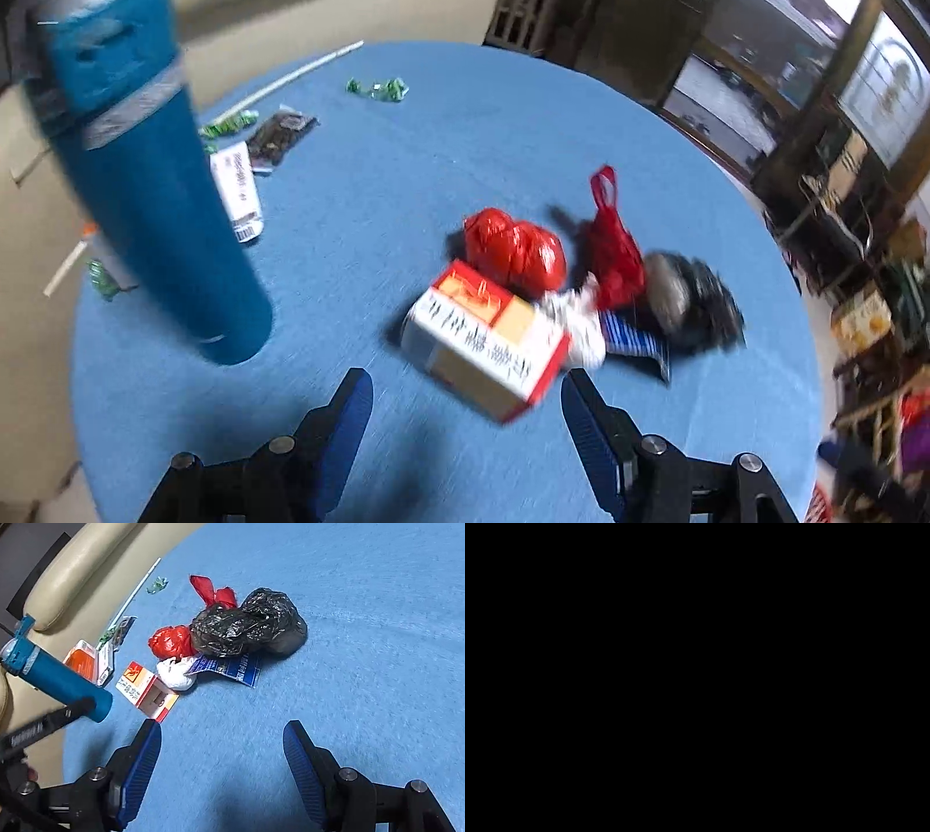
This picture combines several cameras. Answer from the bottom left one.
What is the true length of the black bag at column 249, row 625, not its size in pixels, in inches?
4.5 in
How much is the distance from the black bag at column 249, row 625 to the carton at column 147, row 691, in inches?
6.0 in
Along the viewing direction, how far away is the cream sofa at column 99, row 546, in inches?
25.2 in
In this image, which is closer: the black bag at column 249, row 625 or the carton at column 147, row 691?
The black bag
